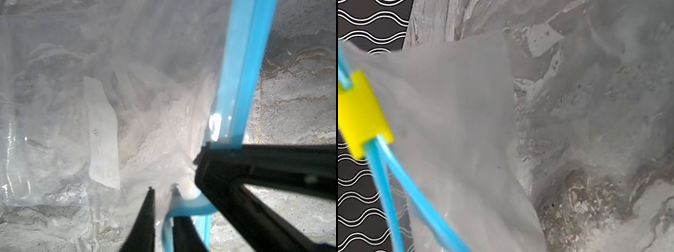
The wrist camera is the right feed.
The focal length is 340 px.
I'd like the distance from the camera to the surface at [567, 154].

Depth: 23.5 centimeters.

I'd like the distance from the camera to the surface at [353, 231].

Depth: 61.2 centimeters.

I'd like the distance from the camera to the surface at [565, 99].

Depth: 23.3 centimeters.

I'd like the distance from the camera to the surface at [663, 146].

Depth: 18.0 centimeters.

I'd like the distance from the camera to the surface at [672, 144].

Depth: 17.7 centimeters.

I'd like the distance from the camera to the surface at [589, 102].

Depth: 21.7 centimeters.

